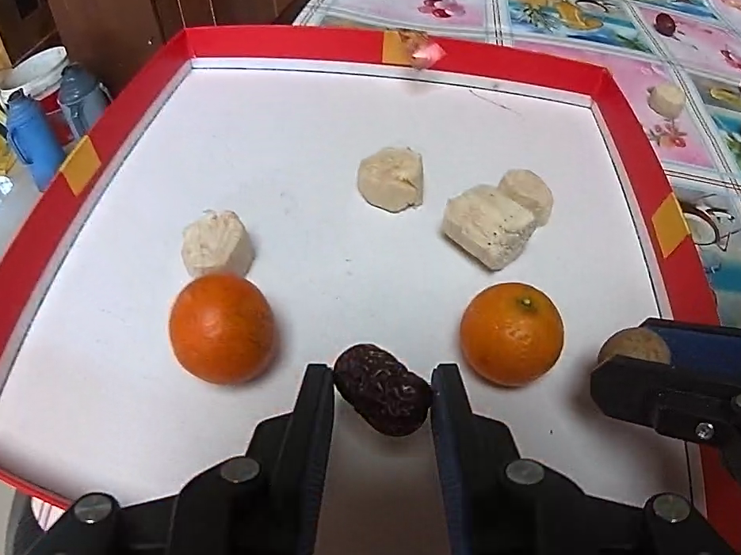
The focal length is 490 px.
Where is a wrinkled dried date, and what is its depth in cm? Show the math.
Pixel: (381, 400)
Edge pixels: (338, 357), (423, 423)
Apparent size = sqrt((423 - 338)^2 + (423 - 357)^2) = 108 px
Real size: about 2.7 cm
Distance = focal length * real size / apparent size = 490 * 2.7 / 108 = 12.2 cm
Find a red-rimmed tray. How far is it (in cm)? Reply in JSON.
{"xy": [257, 39], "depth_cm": 26.7}
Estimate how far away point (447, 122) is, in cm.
24.7
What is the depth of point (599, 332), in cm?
16.6
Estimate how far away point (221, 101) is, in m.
0.25
